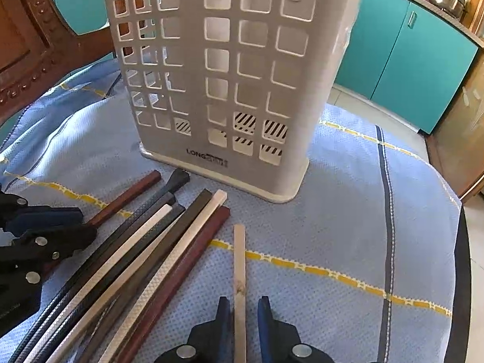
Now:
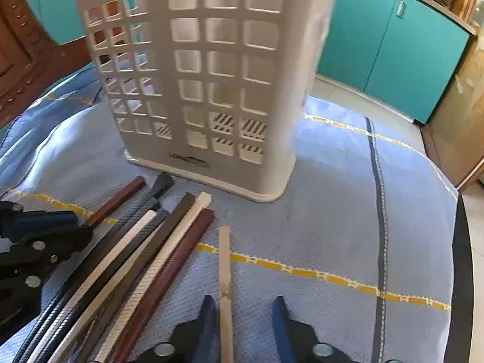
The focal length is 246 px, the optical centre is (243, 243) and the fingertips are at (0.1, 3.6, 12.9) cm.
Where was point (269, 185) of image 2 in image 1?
[284, 186]
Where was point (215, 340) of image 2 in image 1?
[230, 338]
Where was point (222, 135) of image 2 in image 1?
[242, 134]
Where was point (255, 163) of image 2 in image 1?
[273, 164]
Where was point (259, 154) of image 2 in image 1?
[277, 155]
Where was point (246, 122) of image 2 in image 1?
[268, 124]
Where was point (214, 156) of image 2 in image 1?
[233, 155]
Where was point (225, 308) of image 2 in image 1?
[240, 304]
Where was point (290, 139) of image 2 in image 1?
[307, 143]
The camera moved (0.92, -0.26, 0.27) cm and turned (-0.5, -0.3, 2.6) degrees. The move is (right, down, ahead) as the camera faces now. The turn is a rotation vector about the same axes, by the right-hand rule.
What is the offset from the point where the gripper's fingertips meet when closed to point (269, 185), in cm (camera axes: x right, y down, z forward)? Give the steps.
Same point in image 1: (284, 186)
Lens distortion: small
With the camera's turn undone = (284, 186) rotated by (0.5, 0.3, -2.6) degrees = (283, 182)
Shift in x = 283 − 269 = 14 px
Pixels from centre = 283 − 243 = 40 px
Depth = (focal length × move right − pixels from centre × move ahead) ÷ shift = (246 × 0.92 − 40 × 0.27) ÷ 14 = (226.32 − 10.8) ÷ 14 = 215.52 ÷ 14 = 15.4 cm
Right of the camera = (x − centre x) × depth ÷ focal length = (269 − 243) × 15.4 ÷ 246 = 1.6 cm
Down from the camera = (y − centre y) × depth ÷ focal length = (185 − 243) × 15.4 ÷ 246 = -3.6 cm
Offset = (right, down, depth) − fingertips = (1.6, -3.6, 15.4) − (0.1, 3.6, 12.9) = (1.5, -7.2, 2.5) cm
Between the fingers? no
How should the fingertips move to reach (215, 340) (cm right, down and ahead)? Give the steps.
Same point in image 1: (230, 338)
Lens distortion: small
With the camera's turn undone = (230, 338) rotated by (0.5, 0.3, -2.6) degrees = (236, 336)
Shift in x = 236 − 215 = 21 px
Pixels from centre = 236 − 243 = -7 px
Depth = (focal length × move right − pixels from centre × move ahead) ÷ shift = (246 × 0.92 − (-7) × 0.27) ÷ 21 = (226.32 − (-1.89)) ÷ 21 = 228.21 ÷ 21 = 10.9 cm
Right of the camera ≈ -1.3 cm
Down from the camera ≈ 4.6 cm
Offset = (right, down, depth) − fingertips = (-1.3, 4.6, 10.9) − (0.1, 3.6, 12.9) = (-1.4, 1.0, -2.0) cm
Between the fingers? yes
